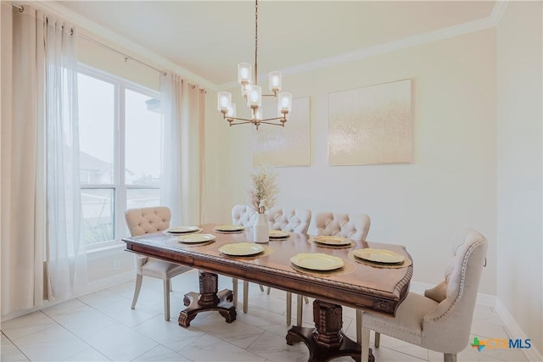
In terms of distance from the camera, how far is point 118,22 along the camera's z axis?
9.09 ft

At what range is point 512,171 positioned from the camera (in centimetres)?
226

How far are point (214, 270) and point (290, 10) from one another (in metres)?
2.48

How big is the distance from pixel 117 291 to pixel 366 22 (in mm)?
4012

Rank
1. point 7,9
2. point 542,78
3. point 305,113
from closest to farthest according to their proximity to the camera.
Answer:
point 542,78, point 7,9, point 305,113

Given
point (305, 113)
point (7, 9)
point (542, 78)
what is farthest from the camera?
point (305, 113)

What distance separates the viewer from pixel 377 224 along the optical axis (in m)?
3.18

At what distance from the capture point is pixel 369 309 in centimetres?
118

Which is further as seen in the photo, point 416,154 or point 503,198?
point 416,154

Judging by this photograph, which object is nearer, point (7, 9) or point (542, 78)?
point (542, 78)

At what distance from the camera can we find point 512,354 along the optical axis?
1863 mm

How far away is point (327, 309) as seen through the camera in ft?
5.90

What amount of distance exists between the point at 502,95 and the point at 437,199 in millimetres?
1167

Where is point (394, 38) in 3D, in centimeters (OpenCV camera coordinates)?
(143, -167, 301)

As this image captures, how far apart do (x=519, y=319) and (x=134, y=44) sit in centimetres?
476

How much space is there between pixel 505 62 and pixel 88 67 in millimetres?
4271

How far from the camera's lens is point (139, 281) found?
99.6 inches

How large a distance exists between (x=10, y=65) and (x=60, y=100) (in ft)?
1.34

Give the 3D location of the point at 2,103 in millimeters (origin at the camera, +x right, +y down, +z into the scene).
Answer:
(-2269, -650, 2172)

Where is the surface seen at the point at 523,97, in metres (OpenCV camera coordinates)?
(1.99, -0.66, 2.03)

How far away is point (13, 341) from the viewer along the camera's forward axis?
1983 mm

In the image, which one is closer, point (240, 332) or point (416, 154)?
point (240, 332)

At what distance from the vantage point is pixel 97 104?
3.11m
